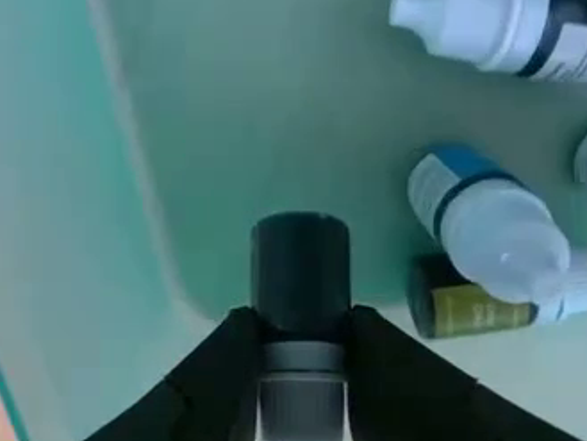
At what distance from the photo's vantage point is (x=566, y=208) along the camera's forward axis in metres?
0.136

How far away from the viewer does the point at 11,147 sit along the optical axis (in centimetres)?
12.3

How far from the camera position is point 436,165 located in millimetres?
119

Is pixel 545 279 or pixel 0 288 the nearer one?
pixel 545 279

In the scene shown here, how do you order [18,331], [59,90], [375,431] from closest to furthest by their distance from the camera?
1. [375,431]
2. [59,90]
3. [18,331]

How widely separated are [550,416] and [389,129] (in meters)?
0.093

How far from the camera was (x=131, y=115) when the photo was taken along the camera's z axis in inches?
4.79

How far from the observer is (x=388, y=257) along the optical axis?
138 mm

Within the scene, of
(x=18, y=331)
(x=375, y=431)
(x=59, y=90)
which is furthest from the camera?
(x=18, y=331)

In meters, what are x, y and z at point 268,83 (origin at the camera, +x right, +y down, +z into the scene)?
(-0.005, -0.029, 0.121)

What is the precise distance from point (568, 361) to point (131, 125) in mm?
123

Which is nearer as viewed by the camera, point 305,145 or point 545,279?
point 545,279

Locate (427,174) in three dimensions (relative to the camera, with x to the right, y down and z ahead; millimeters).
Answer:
(27, -9, 121)

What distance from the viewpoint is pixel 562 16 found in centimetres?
10.0

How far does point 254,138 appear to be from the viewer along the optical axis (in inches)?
4.92

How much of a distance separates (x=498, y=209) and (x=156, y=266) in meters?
0.077

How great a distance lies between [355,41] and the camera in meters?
0.119

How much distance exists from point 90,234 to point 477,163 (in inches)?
3.36

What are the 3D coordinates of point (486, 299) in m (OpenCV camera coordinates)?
(0.039, 0.016, 0.122)

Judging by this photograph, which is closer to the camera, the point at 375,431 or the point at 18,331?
the point at 375,431

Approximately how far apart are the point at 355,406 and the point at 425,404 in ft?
0.073

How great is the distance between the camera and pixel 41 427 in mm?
151

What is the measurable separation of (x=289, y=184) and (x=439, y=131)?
0.034 meters
